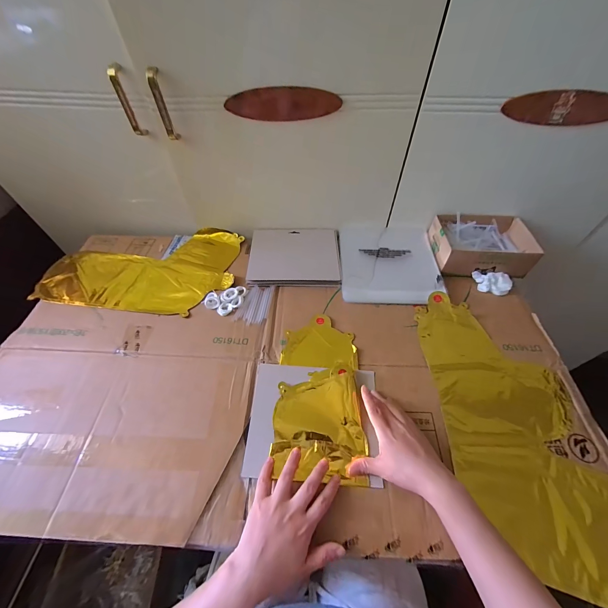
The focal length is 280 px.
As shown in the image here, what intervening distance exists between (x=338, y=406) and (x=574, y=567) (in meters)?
0.326

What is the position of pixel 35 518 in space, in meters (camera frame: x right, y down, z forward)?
(-0.342, 0.273, 0.356)

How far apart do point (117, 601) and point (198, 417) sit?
636 mm

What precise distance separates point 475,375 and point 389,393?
0.148 meters

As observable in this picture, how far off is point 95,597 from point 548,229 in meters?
1.407

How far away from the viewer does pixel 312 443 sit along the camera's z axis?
1.326 feet

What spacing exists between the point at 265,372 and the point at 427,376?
27.0 cm

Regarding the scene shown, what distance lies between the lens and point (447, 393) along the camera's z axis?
44.4 centimetres

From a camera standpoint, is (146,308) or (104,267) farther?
(104,267)

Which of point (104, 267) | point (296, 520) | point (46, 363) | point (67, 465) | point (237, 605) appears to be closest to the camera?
point (237, 605)

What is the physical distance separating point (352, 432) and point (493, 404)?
0.754ft

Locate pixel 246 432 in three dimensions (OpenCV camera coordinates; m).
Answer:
(-0.086, 0.192, 0.415)

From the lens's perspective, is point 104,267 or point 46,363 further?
point 104,267

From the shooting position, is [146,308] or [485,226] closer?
[146,308]

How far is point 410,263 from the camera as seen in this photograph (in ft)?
1.996

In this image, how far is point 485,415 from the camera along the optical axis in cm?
42.8

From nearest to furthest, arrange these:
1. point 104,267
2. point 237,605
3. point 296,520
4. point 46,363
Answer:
point 237,605, point 296,520, point 46,363, point 104,267

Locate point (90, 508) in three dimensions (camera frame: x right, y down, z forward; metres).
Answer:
(-0.274, 0.263, 0.359)

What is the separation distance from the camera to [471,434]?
0.412 metres

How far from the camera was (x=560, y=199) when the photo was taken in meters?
0.629

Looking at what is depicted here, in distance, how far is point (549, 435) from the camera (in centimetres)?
41.4

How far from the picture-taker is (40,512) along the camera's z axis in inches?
14.11

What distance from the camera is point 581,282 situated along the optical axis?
1022 millimetres
